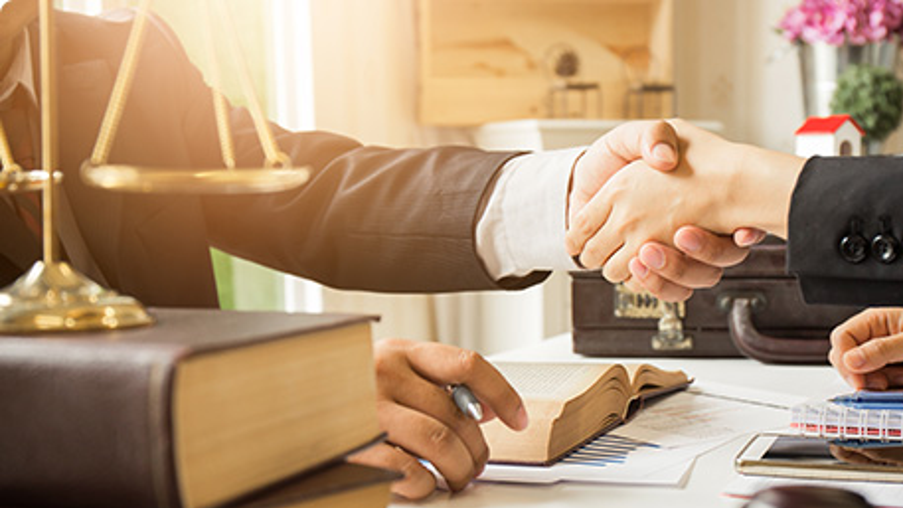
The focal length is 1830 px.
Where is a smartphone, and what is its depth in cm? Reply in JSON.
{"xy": [876, 459], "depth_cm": 95.7}
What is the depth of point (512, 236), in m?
1.25
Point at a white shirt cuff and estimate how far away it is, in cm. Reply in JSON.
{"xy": [528, 216], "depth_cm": 125.1}
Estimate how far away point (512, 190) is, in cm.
125.0
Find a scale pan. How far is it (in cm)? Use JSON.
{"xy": [194, 178], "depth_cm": 74.2}
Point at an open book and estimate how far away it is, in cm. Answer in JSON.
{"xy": [574, 406], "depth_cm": 103.0}
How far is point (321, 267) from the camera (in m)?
1.33
